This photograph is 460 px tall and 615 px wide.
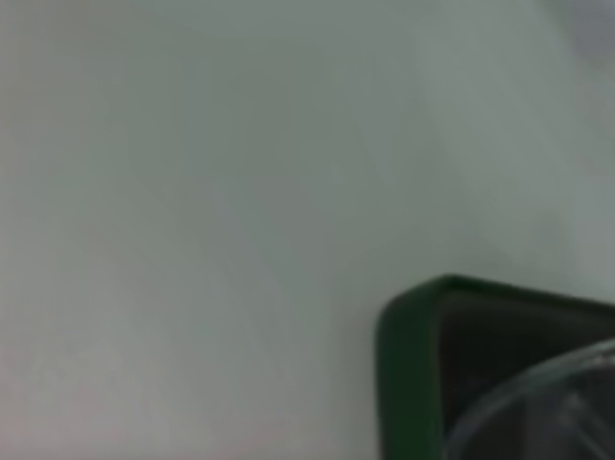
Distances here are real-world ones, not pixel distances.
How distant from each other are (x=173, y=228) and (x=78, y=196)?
0.68 inches

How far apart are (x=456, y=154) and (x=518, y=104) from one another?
2.5cm

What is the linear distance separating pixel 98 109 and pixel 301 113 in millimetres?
41

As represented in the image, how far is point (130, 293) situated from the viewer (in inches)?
7.10

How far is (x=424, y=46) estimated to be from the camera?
0.780ft

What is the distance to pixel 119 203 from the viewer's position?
0.185 m

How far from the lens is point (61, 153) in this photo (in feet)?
0.597

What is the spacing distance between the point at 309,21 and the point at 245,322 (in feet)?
0.212

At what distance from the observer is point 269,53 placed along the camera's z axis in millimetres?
213

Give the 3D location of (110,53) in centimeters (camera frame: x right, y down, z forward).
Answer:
(-3.4, -3.0, 19.3)

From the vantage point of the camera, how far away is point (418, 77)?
23.4 cm

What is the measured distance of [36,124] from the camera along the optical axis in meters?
0.181

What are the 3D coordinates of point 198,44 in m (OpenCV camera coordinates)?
(-0.020, -0.034, 0.204)

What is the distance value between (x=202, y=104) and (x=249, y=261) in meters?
0.030

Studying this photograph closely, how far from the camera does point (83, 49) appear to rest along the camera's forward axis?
190mm

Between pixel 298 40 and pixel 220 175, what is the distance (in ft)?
0.117

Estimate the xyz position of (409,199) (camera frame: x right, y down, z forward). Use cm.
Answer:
(2.0, -0.6, 22.1)

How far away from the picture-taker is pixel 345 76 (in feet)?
0.729
